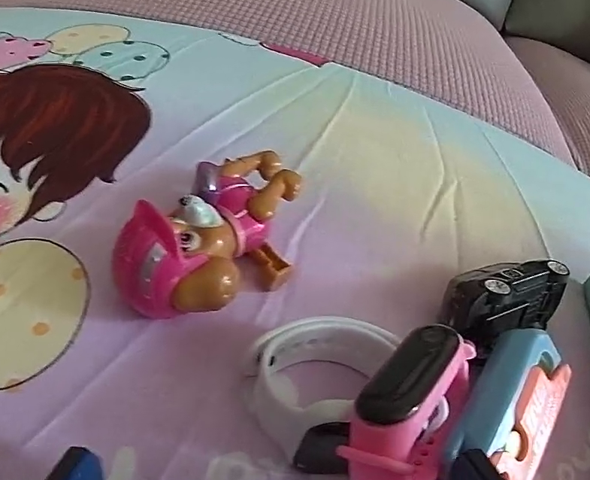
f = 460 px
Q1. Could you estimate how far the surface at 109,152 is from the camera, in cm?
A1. The depth is 19.7 centimeters.

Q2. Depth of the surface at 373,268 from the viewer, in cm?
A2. 19.0 centimeters.

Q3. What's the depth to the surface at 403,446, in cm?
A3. 10.2 centimeters from the camera.

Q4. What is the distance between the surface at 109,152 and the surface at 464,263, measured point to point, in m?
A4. Approximately 0.171 meters.

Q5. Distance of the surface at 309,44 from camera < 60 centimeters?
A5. yes

